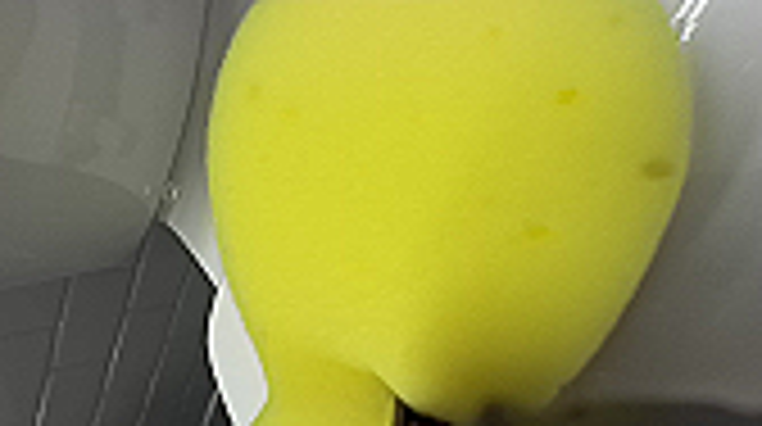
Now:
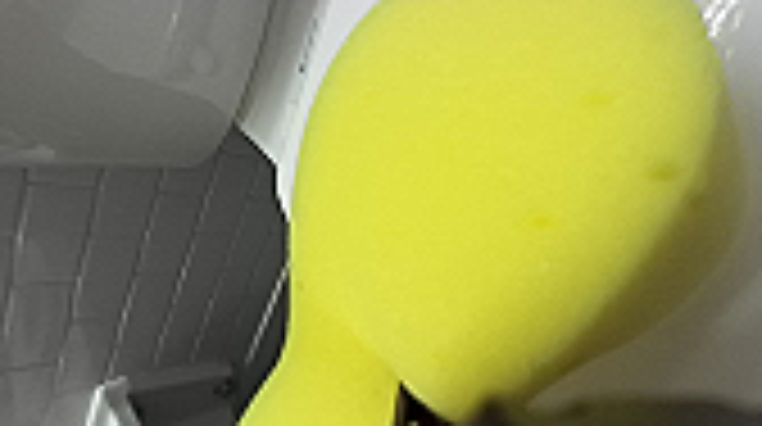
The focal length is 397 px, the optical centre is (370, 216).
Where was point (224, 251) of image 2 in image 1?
[165, 322]
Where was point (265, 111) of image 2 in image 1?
[193, 202]
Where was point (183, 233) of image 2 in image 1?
[111, 312]
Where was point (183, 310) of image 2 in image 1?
[118, 395]
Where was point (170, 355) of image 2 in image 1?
out of view
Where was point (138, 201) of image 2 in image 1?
[45, 287]
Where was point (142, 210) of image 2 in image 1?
[52, 296]
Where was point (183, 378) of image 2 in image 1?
out of view
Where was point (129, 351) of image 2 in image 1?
out of view
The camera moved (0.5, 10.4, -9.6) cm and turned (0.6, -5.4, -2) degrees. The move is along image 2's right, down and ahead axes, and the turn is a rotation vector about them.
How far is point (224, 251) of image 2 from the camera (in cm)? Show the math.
Same point in image 1: (165, 322)
Lens distortion: small
Without the rotation = (165, 322) rotated by (-0.6, 5.4, 2) degrees = (206, 316)
Parallax in y = 316 − 251 = 65 px
Pixels from centre = 316 − 216 = 100 px
Depth = (focal length × move down − pixels from centre × move ahead) ÷ parallax = (397 × 10.4 − 100 × (-9.6)) ÷ 65 = (4128.8 − (-960)) ÷ 65 = 5088.8 ÷ 65 = 78.3 cm
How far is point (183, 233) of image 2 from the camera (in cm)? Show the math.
Same point in image 1: (111, 312)
Lens distortion: small
Without the rotation = (111, 312) rotated by (-0.6, 5.4, 2) degrees = (158, 303)
Parallax in y = 303 − 233 = 70 px
Pixels from centre = 303 − 216 = 87 px
Depth = (focal length × move down − pixels from centre × move ahead) ÷ parallax = (397 × 10.4 − 87 × (-9.6)) ÷ 70 = (4128.8 − (-835.2)) ÷ 70 = 4964 ÷ 70 = 70.9 cm
